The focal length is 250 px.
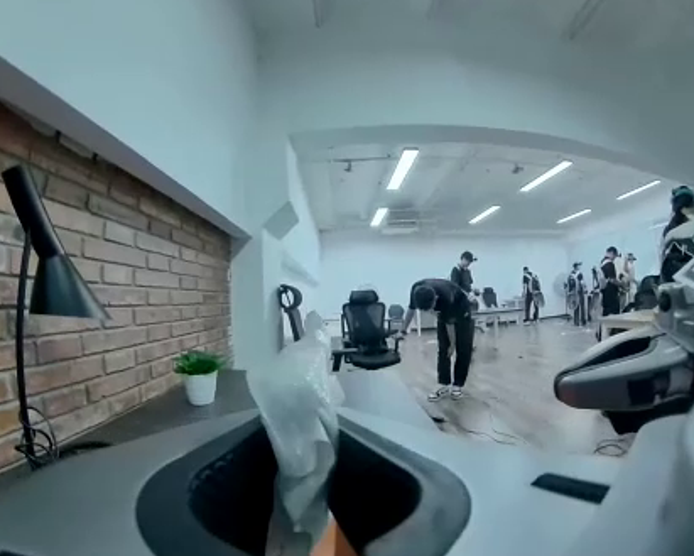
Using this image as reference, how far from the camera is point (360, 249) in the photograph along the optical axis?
503.9 centimetres

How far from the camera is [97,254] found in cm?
45.4

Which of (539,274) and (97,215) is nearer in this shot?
(97,215)

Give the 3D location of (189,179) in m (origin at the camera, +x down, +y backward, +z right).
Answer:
(-0.332, -0.712, -0.509)

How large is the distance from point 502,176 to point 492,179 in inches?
7.41

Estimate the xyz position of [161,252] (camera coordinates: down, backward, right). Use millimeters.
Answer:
(-91, -728, -630)

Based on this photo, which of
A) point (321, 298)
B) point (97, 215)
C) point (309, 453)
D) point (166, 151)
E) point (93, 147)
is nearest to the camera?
point (309, 453)

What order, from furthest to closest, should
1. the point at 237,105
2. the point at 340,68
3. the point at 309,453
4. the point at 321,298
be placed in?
the point at 321,298 → the point at 340,68 → the point at 237,105 → the point at 309,453

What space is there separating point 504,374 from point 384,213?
346.4cm

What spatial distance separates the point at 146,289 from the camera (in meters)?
0.642

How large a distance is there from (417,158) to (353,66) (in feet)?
7.893

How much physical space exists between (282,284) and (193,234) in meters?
0.755

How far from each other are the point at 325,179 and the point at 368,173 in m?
0.722

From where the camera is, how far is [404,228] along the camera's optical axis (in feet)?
16.721

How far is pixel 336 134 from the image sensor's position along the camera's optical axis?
5.313ft

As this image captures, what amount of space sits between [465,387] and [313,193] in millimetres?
3763

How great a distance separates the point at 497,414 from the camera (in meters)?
1.997

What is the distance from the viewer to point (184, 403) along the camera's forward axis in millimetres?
624

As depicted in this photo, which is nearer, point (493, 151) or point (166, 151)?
point (166, 151)

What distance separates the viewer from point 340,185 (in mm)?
4250

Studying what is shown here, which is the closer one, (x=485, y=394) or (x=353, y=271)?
(x=485, y=394)

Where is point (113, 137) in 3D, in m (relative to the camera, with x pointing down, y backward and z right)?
(-0.319, -0.377, -0.497)

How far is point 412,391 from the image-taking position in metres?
2.741
